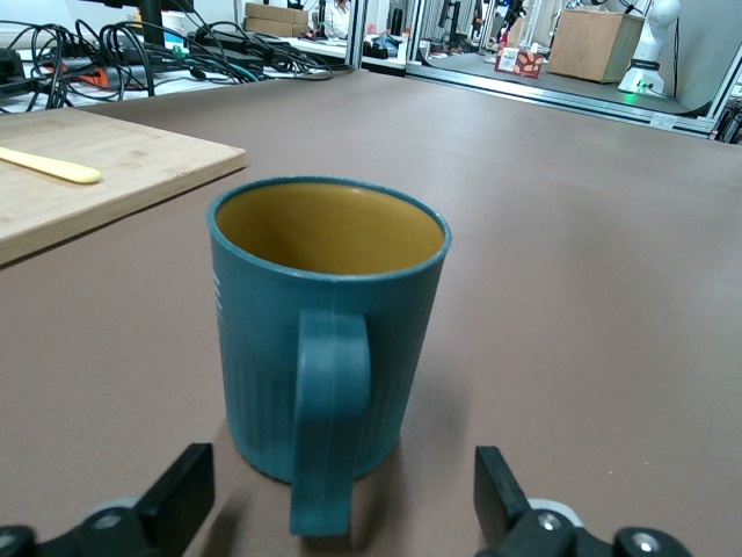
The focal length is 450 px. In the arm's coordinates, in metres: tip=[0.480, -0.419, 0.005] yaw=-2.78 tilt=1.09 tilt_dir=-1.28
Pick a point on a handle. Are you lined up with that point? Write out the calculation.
Handle: at (333, 376)
Spot straight below the gripper: (346, 453)
Gap right in the picture ≈ -0.007 m
Gap up in the picture ≈ -0.024 m (as if seen from straight overhead; perspective puts the point's pixel above the landing spot)
Picture right, in the arm's axes = (cos(yaw), sin(yaw)) = (cos(-2.78), sin(-2.78)) = (-0.935, -0.354)
Picture up, in the arm's axes = (-sin(yaw), cos(yaw)) = (0.354, -0.935)
Move = gap right · picture right + gap up · picture up = -0.007 · (-0.935, -0.354) + (-0.024) · (0.354, -0.935) = (-0.002, 0.025) m
Goal = tip + move = (0.480, -0.419) + (-0.002, 0.025) = (0.478, -0.394) m
Distance to move = √((-0.002)² + 0.025²) = 0.025 m
Lined up (within 0.02 m)? 0.025 ≥ 0.02, so no
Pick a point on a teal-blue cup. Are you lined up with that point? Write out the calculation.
Teal-blue cup: at (328, 263)
Spot straight below the gripper: (346, 453)
Gap right in the picture ≈ -0.014 m
Gap up in the picture ≈ 0.062 m
Picture right, in the arm's axes = (cos(yaw), sin(yaw)) = (cos(-2.78), sin(-2.78)) = (-0.935, -0.354)
Picture up, in the arm's axes = (-sin(yaw), cos(yaw)) = (0.354, -0.935)
Move = gap right · picture right + gap up · picture up = -0.014 · (-0.935, -0.354) + 0.062 · (0.354, -0.935) = (0.035, -0.053) m
Goal = tip + move = (0.480, -0.419) + (0.035, -0.053) = (0.515, -0.472) m
Distance to move = √(0.035² + (-0.053)²) = 0.064 m
Lined up (within 0.02 m)? 0.064 ≥ 0.02, so no
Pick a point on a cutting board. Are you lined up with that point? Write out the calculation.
Cutting board: at (147, 165)
Spot straight below the gripper: (346, 453)
Gap right in the picture ≈ -0.187 m
Gap up in the picture ≈ 0.282 m
Picture right, in the arm's axes = (cos(yaw), sin(yaw)) = (cos(-2.78), sin(-2.78)) = (-0.935, -0.354)
Picture up, in the arm's axes = (-sin(yaw), cos(yaw)) = (0.354, -0.935)
Move = gap right · picture right + gap up · picture up = -0.187 · (-0.935, -0.354) + 0.282 · (0.354, -0.935) = (0.275, -0.197) m
Goal = tip + move = (0.480, -0.419) + (0.275, -0.197) = (0.755, -0.616) m
Distance to move = √(0.275² + (-0.197)²) = 0.338 m
Lined up (within 0.02 m)? 0.338 ≥ 0.02, so no
